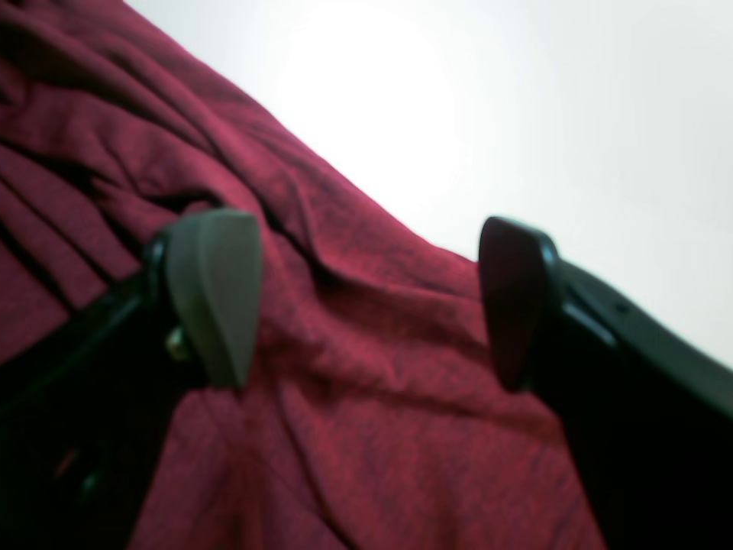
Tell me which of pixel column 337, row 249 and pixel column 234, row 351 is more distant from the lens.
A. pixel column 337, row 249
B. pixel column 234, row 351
A
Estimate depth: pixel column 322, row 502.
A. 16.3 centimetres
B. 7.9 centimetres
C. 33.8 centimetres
A
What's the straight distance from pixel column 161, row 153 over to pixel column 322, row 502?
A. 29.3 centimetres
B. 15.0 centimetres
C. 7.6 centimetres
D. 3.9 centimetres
B
